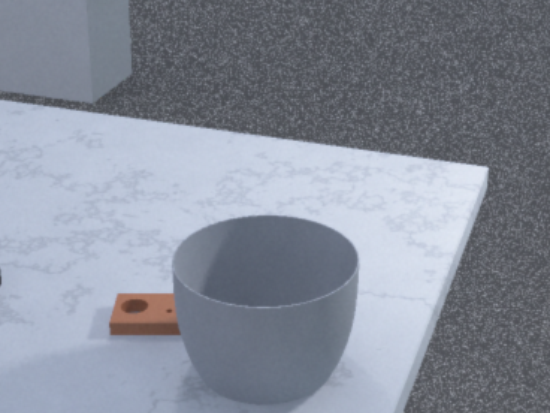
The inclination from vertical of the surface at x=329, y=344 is 8°.
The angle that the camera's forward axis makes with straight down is 63°.
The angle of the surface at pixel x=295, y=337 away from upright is 3°.
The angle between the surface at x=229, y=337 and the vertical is 3°.
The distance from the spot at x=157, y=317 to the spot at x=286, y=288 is 4.3 inches.
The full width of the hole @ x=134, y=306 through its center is 0.9 inches.
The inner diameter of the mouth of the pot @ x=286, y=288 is 5.6 inches.
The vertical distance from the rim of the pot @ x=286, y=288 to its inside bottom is 3.7 inches.
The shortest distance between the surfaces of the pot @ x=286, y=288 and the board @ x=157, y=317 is 0.8 inches.
